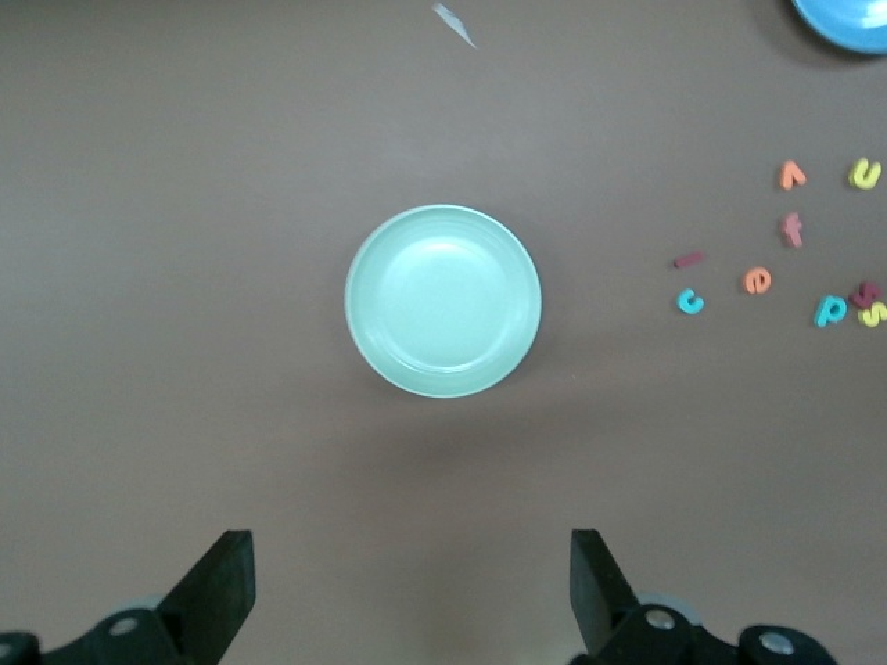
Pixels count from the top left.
Operator: Shift needed to aim at the green plate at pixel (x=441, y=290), excluding any forward motion? Answer in a sentence.
Robot: Aligning the claw with the green plate in the end effector's frame takes 0.003 m right and 0.077 m up.
Operator: Ignoring left-right and up-down, how far ahead of the fingers along the tool axis is the green plate? Answer in a sentence.
Robot: Along the tool axis, the green plate sits beyond the tool tip by 0.406 m.
